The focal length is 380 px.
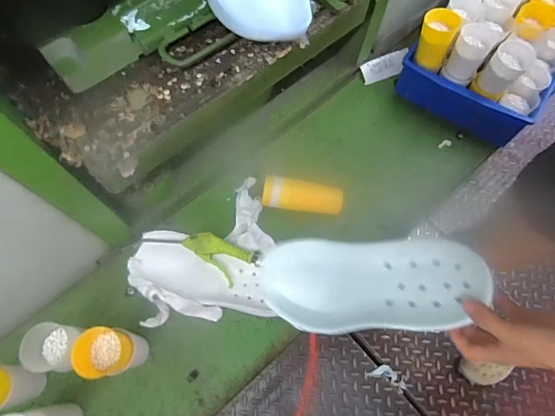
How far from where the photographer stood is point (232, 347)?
2.176 feet

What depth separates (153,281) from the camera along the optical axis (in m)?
0.650

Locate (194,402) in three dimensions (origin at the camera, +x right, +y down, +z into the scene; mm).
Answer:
(-140, 326, 629)

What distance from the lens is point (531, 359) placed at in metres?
0.384

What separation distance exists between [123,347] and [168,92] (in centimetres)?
37.1

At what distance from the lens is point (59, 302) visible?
2.278ft

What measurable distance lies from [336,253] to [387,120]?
0.449 metres

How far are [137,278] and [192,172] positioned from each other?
22.4cm

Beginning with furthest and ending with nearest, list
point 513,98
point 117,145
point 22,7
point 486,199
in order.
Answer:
point 486,199 > point 513,98 > point 22,7 > point 117,145

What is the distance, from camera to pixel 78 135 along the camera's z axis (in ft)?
1.464

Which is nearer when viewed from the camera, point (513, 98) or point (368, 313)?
point (368, 313)

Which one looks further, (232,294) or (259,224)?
(259,224)

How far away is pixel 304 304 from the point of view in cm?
53.5

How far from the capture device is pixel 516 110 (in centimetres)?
71.7

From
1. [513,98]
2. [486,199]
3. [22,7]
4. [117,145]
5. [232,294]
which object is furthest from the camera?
[486,199]

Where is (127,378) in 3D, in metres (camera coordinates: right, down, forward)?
(-0.253, 0.289, 0.633)

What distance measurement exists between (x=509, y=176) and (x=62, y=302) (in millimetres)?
1316

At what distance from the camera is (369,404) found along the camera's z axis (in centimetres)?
100.2

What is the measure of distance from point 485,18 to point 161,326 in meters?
0.830

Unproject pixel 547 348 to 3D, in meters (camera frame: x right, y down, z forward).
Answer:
(0.271, 0.141, 0.376)

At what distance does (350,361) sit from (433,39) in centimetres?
81.6

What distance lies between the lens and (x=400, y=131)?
0.864 meters
